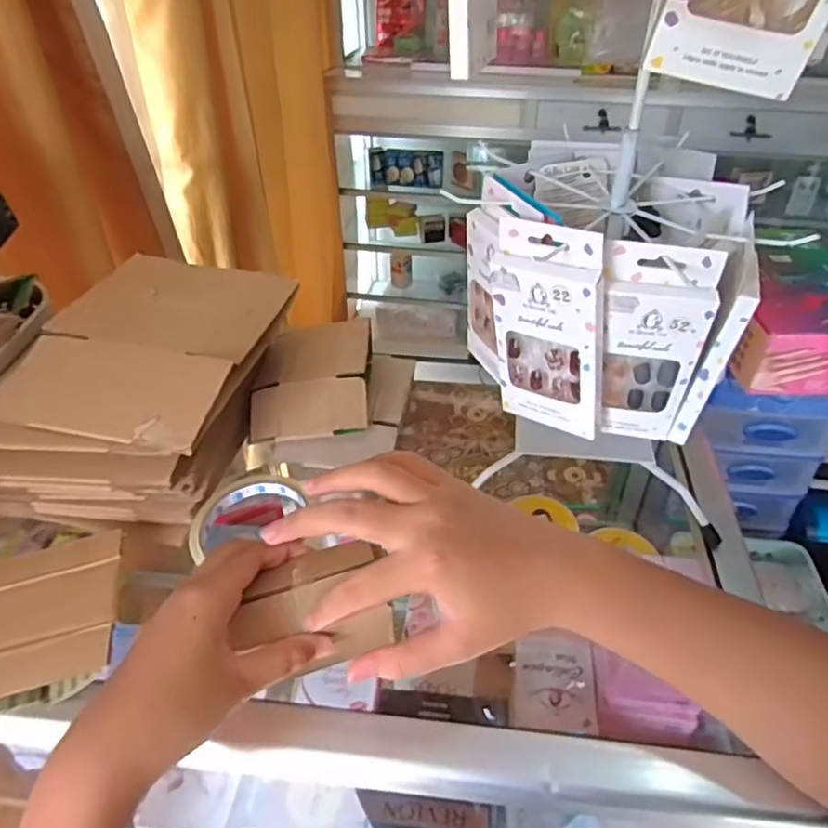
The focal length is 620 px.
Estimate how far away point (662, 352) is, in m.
0.378
